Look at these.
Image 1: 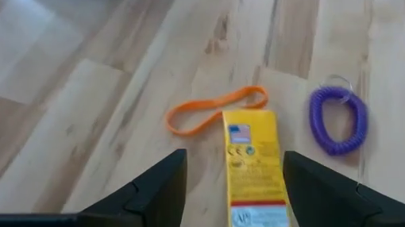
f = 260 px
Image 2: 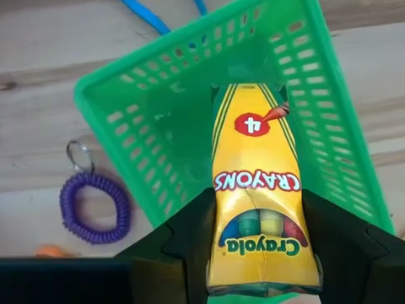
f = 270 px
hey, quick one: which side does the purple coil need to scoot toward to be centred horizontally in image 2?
right
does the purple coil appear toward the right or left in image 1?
right
